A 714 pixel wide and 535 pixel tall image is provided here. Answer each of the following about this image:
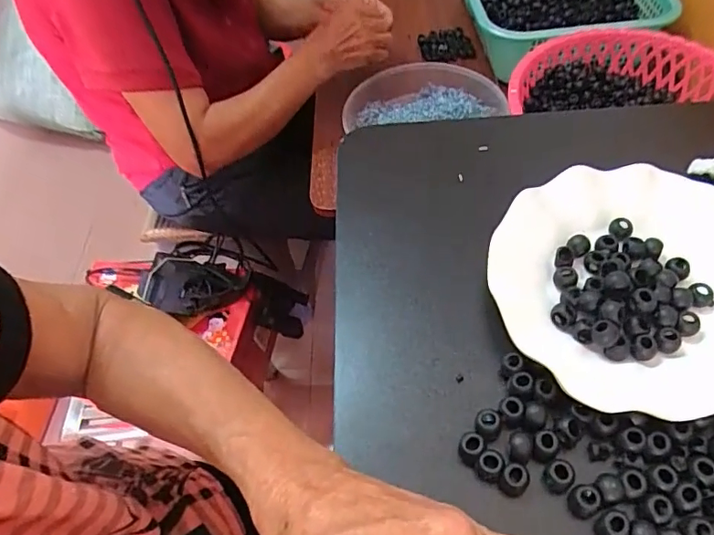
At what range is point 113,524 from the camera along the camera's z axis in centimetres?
30.1

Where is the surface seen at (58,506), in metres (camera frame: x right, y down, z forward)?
(-0.141, 0.116, 0.265)

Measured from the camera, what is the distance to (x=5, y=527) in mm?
246

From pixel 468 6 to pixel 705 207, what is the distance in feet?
2.575

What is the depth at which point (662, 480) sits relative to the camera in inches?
9.33

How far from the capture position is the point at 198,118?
707 millimetres

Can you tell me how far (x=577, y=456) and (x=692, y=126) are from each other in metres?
0.321

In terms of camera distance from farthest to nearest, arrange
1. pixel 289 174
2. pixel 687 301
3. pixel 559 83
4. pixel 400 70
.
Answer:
pixel 289 174 → pixel 400 70 → pixel 559 83 → pixel 687 301

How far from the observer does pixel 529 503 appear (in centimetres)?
26.2

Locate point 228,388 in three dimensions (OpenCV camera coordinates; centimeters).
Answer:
(-7.1, 6.9, 30.1)

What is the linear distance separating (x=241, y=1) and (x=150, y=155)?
0.322 meters

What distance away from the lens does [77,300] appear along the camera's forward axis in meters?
0.345

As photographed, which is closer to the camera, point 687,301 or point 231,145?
point 687,301

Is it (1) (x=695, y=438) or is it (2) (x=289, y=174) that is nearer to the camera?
(1) (x=695, y=438)

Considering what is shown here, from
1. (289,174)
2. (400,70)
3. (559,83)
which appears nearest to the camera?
(559,83)

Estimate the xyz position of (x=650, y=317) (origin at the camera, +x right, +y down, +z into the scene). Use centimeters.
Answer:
(17.5, 3.0, 28.3)

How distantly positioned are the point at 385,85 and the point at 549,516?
66.0cm

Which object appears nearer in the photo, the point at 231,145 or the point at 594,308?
the point at 594,308

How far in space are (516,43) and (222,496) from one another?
0.676 metres

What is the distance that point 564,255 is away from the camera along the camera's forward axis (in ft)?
1.042

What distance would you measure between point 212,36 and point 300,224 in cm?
34.3

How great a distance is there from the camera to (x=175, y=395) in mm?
303

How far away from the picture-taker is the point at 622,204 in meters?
0.341
